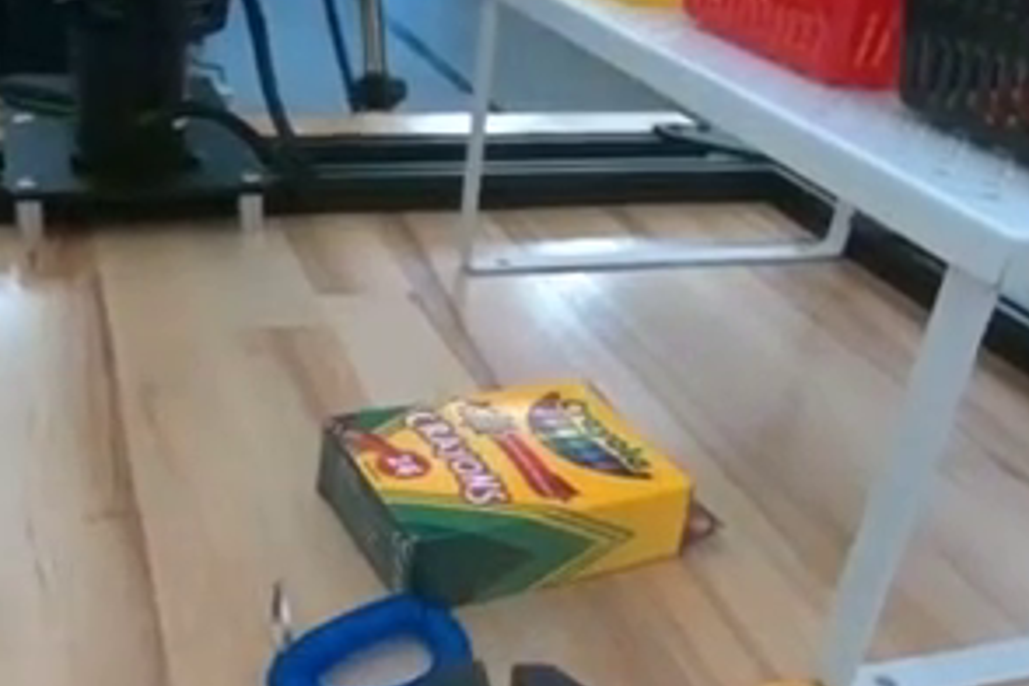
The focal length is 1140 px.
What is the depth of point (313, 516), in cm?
36.8
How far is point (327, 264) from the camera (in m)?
0.544
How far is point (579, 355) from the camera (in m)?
0.482
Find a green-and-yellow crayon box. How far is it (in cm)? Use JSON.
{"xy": [498, 491], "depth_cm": 33.8}
